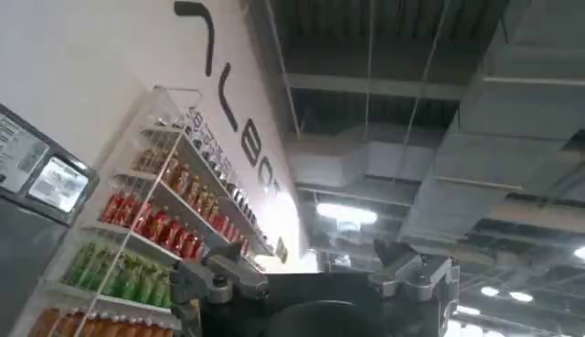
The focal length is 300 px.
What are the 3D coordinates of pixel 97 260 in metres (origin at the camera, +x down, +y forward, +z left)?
(0.410, 1.435, 0.952)

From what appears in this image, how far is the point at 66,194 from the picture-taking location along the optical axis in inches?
24.00

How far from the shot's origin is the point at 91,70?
59.95 inches

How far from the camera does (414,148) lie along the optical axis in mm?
4579

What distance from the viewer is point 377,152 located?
504.6 cm

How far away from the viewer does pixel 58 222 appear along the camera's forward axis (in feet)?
1.99

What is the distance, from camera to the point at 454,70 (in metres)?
3.34

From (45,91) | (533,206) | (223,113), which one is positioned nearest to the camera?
(45,91)

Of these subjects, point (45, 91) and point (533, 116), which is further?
point (533, 116)

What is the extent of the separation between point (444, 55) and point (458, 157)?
3.921 ft

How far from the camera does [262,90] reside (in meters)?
3.81

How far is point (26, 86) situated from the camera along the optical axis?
1253 mm

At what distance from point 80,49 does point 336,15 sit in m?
2.94

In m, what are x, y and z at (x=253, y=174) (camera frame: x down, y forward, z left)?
(-0.001, 4.014, 0.561)

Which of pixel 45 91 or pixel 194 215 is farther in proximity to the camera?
pixel 194 215

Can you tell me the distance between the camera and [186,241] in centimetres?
200.6

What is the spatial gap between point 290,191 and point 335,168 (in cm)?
130.3

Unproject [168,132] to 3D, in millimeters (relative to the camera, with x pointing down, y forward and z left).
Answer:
(-244, 1750, 739)

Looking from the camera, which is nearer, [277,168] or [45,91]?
[45,91]

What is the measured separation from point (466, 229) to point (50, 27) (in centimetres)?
613.5

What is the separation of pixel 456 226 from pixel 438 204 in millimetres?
911

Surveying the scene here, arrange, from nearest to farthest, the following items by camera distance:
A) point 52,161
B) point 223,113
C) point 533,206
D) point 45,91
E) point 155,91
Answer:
point 52,161, point 45,91, point 155,91, point 223,113, point 533,206

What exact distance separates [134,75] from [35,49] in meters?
0.56
